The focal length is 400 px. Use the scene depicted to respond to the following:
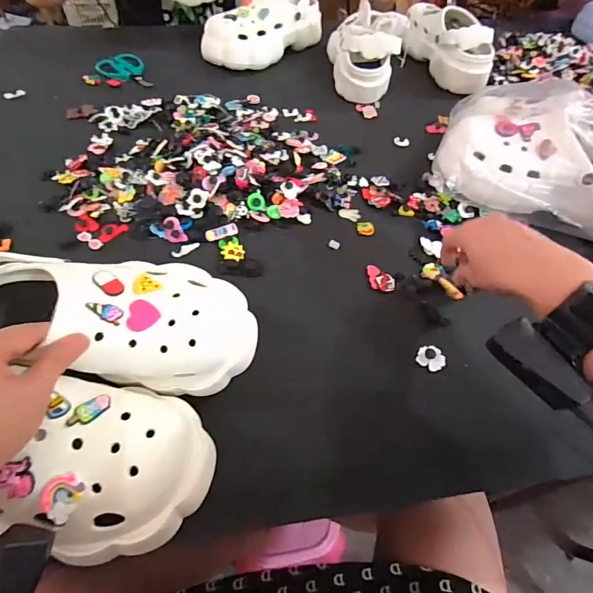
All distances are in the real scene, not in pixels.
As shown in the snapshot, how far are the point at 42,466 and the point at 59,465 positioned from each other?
0.42 inches

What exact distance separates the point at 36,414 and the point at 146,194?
33.5 cm

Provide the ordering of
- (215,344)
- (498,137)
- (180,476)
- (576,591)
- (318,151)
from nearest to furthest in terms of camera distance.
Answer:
(180,476) < (215,344) < (498,137) < (318,151) < (576,591)

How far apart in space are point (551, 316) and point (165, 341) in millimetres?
306

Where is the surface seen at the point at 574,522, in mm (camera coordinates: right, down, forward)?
(670, 538, 1021)

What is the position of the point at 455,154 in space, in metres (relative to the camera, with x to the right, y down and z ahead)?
(0.209, -0.189, 0.513)

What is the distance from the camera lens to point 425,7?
773 mm

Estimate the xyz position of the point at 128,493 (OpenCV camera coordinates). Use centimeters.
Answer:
(-11.8, 13.7, 29.4)

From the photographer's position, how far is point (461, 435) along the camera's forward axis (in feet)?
1.49

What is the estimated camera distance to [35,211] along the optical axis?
0.53 m

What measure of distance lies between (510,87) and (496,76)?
20.6 centimetres

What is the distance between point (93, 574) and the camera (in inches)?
22.53

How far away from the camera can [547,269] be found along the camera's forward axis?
317 millimetres

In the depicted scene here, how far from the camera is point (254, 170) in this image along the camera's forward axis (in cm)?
55.6

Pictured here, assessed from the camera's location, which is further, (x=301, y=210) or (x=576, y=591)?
(x=576, y=591)

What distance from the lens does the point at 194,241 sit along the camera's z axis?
0.51 metres

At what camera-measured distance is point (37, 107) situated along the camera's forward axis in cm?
65.0

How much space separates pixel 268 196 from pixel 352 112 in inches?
10.88

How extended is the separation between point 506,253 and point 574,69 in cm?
68.1

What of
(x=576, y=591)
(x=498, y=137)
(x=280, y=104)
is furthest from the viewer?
(x=576, y=591)

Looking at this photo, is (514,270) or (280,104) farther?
(280,104)

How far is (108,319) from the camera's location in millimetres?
330

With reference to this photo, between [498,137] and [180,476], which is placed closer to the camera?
[180,476]
